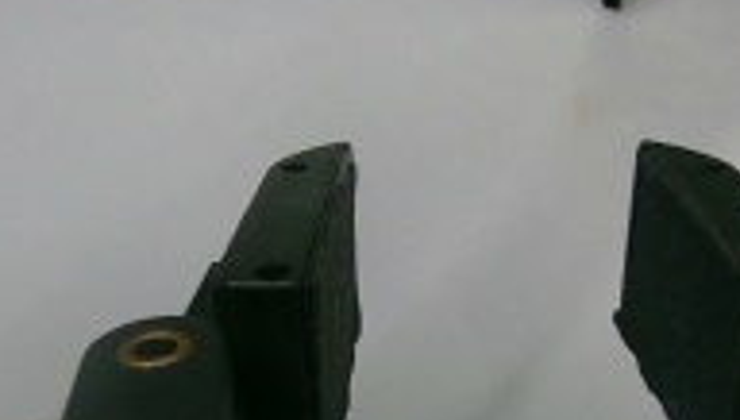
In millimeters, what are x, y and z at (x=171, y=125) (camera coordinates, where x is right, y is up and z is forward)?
(-39, 17, 173)

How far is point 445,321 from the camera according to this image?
0.503 feet

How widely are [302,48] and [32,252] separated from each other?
69 millimetres

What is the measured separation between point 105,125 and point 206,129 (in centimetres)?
2.0

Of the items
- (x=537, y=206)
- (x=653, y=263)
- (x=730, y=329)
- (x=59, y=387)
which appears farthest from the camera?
(x=537, y=206)

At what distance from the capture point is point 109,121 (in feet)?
0.568

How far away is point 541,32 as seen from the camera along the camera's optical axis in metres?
0.191

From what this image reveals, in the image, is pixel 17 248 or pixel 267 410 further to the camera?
pixel 17 248

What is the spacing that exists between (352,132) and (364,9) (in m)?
0.034

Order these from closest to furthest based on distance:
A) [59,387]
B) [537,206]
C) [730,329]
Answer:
[730,329] → [59,387] → [537,206]

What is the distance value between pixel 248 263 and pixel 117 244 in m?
0.082

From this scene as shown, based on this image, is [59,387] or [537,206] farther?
[537,206]

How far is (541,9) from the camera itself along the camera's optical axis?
19.5 cm

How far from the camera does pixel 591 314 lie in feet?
0.508

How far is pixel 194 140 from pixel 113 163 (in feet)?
0.052

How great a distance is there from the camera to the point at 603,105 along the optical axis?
181mm

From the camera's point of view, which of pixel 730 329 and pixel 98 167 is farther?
pixel 98 167

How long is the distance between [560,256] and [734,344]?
8.3cm

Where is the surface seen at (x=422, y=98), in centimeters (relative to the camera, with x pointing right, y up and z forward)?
(1.1, 2.4, 18.0)

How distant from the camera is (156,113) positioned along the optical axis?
0.174 meters

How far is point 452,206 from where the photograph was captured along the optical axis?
16.6cm

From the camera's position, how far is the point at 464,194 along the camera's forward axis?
0.550 ft

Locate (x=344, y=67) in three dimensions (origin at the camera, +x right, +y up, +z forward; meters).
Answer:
(-0.005, 0.030, 0.183)
